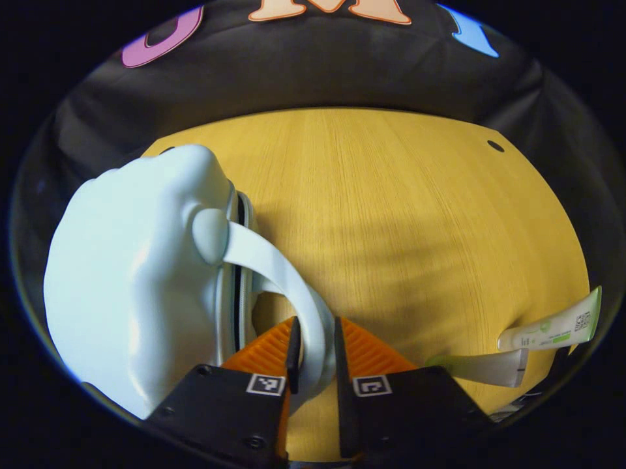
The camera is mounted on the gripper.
Please report the distance between the lens and the table at [412, 215]. Use millimeters. Format: JSON -> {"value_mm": 256}
What depth would a depth sensor at the camera report for the surface at [351, 190] (millimeters)? Format: JSON -> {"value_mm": 285}
From where this photo was taken, how far away is the surface at [476, 338] (millimeters)? Format: JSON -> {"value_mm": 160}
From where this photo was taken, how far away is the surface at [397, 187] (millimeters)? Format: JSON -> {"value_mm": 283}
the depth at the surface at [177, 116] (millimeters)? Format: JSON -> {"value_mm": 402}
Say the depth of the surface at [474, 278]. Use millimeters. Format: JSON -> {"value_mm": 200}
Could you estimate how far the surface at [479, 144] is from the camera (millimeters)? Format: JSON -> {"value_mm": 346}
